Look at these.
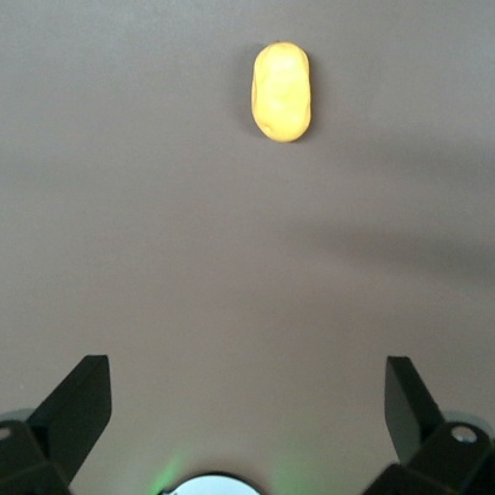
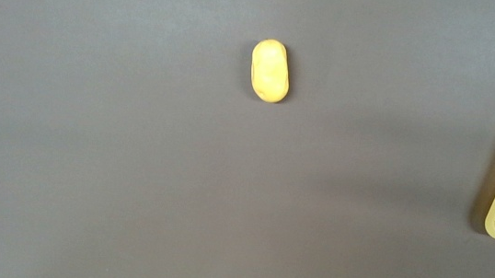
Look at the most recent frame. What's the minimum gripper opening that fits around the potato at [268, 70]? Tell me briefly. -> It's about 5.7 centimetres across.
